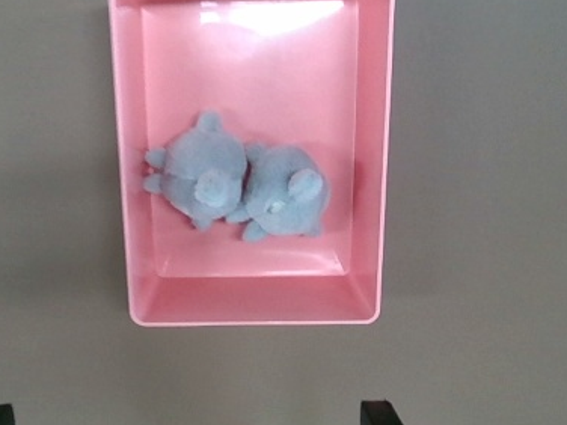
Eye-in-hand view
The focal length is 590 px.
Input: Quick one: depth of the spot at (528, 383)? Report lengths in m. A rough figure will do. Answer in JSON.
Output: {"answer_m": 0.72}
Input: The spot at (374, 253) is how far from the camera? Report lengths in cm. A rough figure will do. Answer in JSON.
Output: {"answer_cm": 58}
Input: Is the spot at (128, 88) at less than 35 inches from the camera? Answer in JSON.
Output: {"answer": true}
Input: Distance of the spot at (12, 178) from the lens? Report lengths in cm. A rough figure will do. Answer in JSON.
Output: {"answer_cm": 61}
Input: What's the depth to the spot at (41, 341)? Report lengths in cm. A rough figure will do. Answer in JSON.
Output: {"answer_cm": 67}
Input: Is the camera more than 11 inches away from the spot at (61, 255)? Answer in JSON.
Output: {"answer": true}
